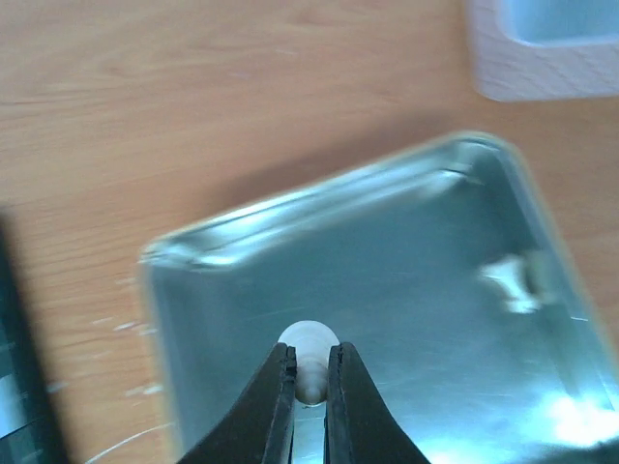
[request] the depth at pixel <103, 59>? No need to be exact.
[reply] 28 cm
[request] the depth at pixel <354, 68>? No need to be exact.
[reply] 25 cm
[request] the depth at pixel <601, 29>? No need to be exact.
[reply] 22 cm
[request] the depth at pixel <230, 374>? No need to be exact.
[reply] 22 cm
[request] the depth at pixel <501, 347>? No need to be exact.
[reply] 20 cm
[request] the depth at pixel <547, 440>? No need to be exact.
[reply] 19 cm
